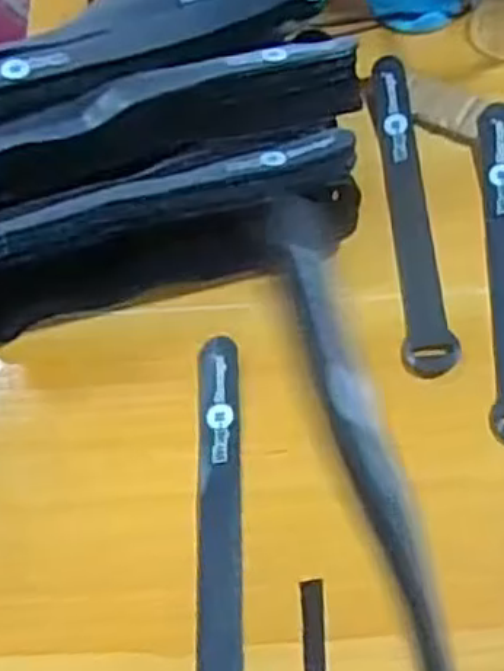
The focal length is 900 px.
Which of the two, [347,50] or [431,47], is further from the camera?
[431,47]

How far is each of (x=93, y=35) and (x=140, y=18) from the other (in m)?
0.029

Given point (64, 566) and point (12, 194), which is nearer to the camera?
point (64, 566)

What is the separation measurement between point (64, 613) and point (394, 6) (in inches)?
16.92

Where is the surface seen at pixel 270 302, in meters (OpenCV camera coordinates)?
(0.010, -0.017, 0.474)

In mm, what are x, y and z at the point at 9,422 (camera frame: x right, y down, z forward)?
(-119, 44, 448)

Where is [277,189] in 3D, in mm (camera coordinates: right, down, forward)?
(14, -74, 476)

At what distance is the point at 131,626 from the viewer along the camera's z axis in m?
0.389

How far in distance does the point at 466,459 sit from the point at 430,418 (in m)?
0.028

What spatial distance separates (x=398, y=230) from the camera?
0.502m

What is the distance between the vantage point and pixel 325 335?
1.514 ft

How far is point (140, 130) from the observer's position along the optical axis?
0.481 meters

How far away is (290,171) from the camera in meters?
0.477

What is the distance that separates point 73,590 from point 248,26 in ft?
0.978

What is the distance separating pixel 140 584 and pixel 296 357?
13.7 centimetres

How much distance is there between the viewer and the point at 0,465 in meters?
0.437

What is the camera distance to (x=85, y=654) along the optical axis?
0.383 metres

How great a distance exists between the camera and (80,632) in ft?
1.274

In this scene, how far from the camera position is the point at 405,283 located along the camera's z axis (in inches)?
18.94

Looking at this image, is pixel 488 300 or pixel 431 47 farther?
pixel 431 47

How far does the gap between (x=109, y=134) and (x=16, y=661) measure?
0.857 ft

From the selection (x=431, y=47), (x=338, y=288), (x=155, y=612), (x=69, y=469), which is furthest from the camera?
(x=431, y=47)

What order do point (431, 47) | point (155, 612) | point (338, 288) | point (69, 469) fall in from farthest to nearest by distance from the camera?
point (431, 47) > point (338, 288) > point (69, 469) > point (155, 612)
